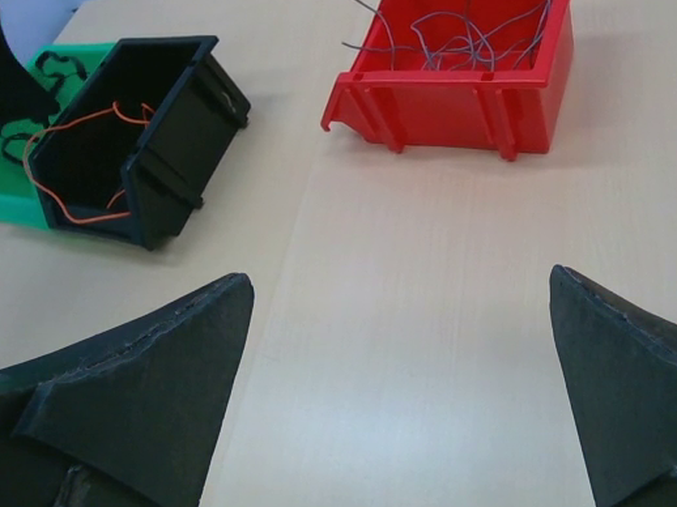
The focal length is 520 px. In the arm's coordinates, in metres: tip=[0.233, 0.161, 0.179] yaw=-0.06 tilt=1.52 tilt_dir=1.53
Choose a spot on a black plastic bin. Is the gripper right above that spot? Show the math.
Black plastic bin: pixel (162, 161)
Where the gripper would land: (513, 423)
Offset right in the picture: about -0.230 m
Offset up in the picture: about 0.193 m
Picture right, in the arm's axes = (cos(yaw), sin(yaw)) = (cos(-0.06), sin(-0.06)) = (0.998, -0.060)
Picture up, in the arm's axes = (-sin(yaw), cos(yaw)) = (0.060, 0.998)
Move = offset right * picture right + offset up * picture up = -0.230 * (0.998, -0.060) + 0.193 * (0.060, 0.998) = (-0.218, 0.206) m
New position = tip + move = (0.233, 0.161) + (-0.218, 0.206) = (0.015, 0.367) m
Distance to move = sqrt((-0.218)^2 + 0.206^2) = 0.300 m
Lined up (within 0.02 m)? 0.300 >= 0.02, so no
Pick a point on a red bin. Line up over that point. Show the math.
Red bin: pixel (502, 109)
Where the gripper would land: (513, 423)
Offset right in the picture: about 0.025 m, after correcting for the viewing angle (in raw pixels, the point is left of the landing spot)
Offset up in the picture: about 0.164 m
Picture right, in the arm's axes = (cos(yaw), sin(yaw)) = (cos(-0.06), sin(-0.06)) = (0.998, -0.060)
Picture up, in the arm's axes = (-sin(yaw), cos(yaw)) = (0.060, 0.998)
Move = offset right * picture right + offset up * picture up = 0.025 * (0.998, -0.060) + 0.164 * (0.060, 0.998) = (0.035, 0.162) m
New position = tip + move = (0.233, 0.161) + (0.035, 0.162) = (0.268, 0.323) m
Distance to move = sqrt(0.035^2 + 0.162^2) = 0.166 m
Already lined up (within 0.02 m)? 0.166 >= 0.02, so no
